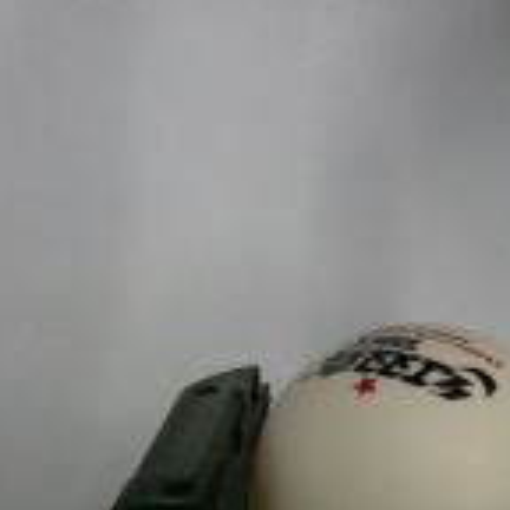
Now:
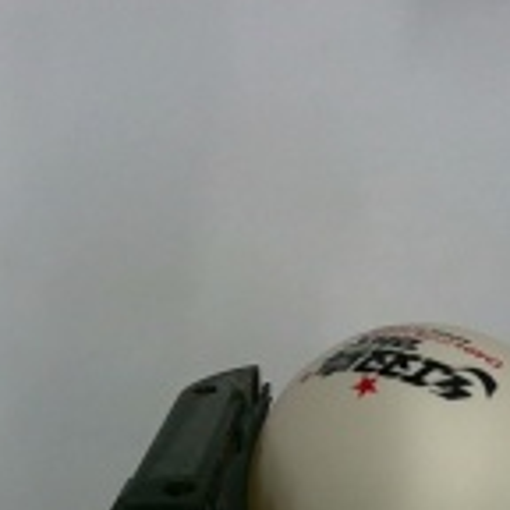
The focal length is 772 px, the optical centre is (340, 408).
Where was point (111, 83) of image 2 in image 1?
out of view
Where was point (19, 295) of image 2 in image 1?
out of view
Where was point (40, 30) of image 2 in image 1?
out of view
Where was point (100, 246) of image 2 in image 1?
out of view
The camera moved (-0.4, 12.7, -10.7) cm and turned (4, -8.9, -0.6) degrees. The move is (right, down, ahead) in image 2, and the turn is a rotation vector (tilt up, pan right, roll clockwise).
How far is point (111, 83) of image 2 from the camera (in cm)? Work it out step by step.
Match in image 1: out of view, so can't triangulate
Estimated depth ≈ 25.7 cm
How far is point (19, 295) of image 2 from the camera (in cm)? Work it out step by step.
Match in image 1: out of view, so can't triangulate
Estimated depth ≈ 24.5 cm
